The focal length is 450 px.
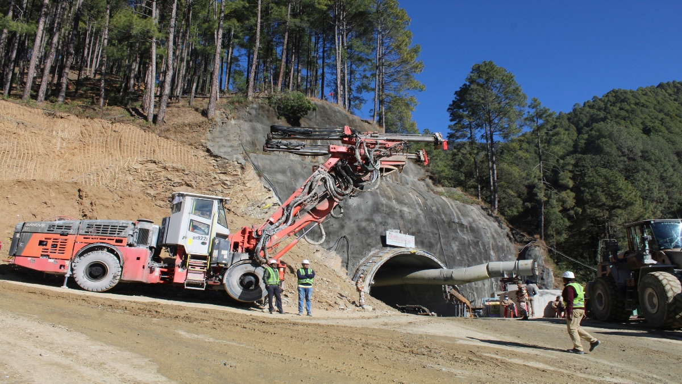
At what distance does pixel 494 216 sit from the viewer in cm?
3506

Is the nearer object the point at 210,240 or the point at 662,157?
the point at 210,240

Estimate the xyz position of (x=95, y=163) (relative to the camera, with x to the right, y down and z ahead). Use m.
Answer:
(-10.01, -1.16, 18.27)

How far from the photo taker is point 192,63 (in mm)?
37938

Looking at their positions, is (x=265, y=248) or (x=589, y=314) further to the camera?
(x=589, y=314)

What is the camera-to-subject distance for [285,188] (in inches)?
851

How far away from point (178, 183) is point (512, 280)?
1531 centimetres

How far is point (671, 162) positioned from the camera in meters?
62.2

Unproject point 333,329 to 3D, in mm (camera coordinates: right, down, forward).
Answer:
(-172, 3062, 10031)

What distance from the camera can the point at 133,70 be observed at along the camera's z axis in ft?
88.0

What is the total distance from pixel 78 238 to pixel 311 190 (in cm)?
661

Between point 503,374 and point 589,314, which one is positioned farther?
point 589,314

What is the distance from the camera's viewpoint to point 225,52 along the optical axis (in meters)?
37.4

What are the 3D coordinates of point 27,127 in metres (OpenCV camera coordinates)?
(-12.50, -2.56, 17.89)

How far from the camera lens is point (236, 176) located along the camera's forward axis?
2050cm

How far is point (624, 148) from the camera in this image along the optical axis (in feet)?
187

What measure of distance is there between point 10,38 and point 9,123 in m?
19.4

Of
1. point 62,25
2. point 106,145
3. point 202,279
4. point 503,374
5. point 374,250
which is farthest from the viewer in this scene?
point 62,25

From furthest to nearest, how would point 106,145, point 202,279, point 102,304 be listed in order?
point 106,145 > point 202,279 > point 102,304

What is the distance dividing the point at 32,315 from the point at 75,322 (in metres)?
0.88

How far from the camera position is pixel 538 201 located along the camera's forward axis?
137 ft

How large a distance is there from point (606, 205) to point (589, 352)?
37104mm

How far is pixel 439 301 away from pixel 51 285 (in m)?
20.5
